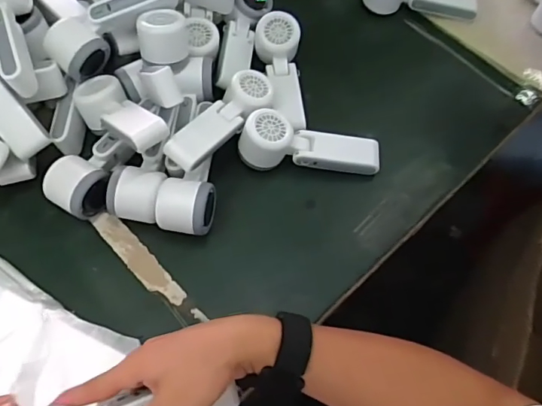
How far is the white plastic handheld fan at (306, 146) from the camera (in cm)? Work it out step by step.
Edge pixels: (239, 137), (378, 145)
True span ≈ 16.8 cm
Span in the image = √((378 − 239)² + (145 − 137)²) = 139 px
Focal length ≈ 480 px
Depth = focal length × true span / span in the image = 480 × 16.8 / 139 = 58.0 cm
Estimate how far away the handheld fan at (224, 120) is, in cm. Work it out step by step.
Edge pixels: (177, 165), (266, 76)
True span ≈ 14.6 cm
Span in the image = √((266 − 177)² + (165 − 76)²) = 126 px
Depth = focal length × true span / span in the image = 480 × 14.6 / 126 = 55.6 cm
